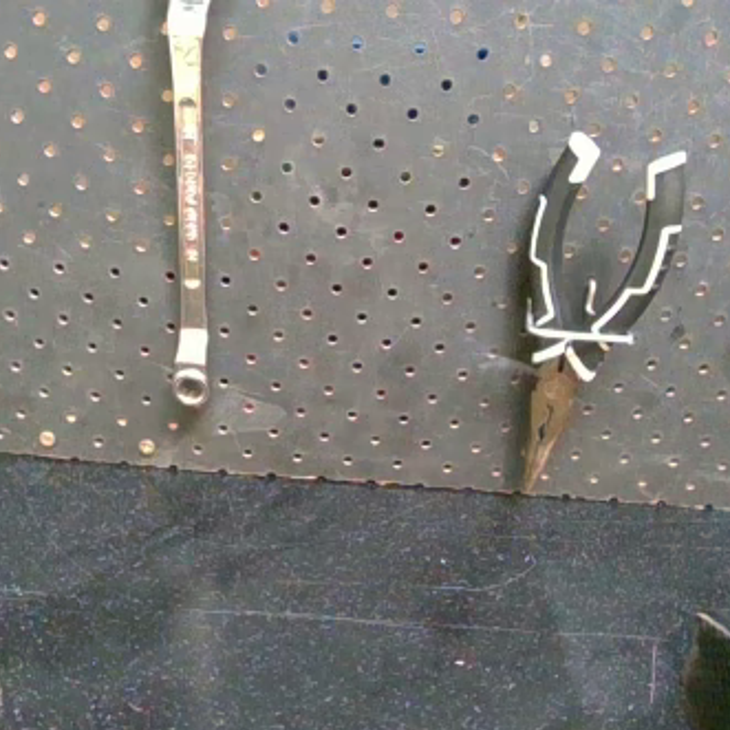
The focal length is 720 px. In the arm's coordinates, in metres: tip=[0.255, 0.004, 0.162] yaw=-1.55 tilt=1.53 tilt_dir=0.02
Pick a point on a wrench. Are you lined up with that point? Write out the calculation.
Wrench: at (186, 201)
Where the gripper would land if lowered straight down: below the image
Gap right in the image ~ -0.074 m
Gap up in the image ~ 0.240 m
Image right, in the arm's axes = (cos(yaw), sin(yaw)) = (cos(-1.55), sin(-1.55)) = (0.021, -1.000)
Image up, in the arm's axes = (-sin(yaw), cos(yaw)) = (1.000, 0.021)
Move = gap right * image right + gap up * image up = -0.074 * (0.021, -1.000) + 0.240 * (1.000, 0.021) = (0.238, 0.079) m
New position = tip + move = (0.255, 0.004) + (0.238, 0.079) = (0.493, 0.083) m
Distance to move = sqrt(0.238**2 + 0.079**2) = 0.251 m
Lined up (within 0.02 m)? 0.251 >= 0.02, so no
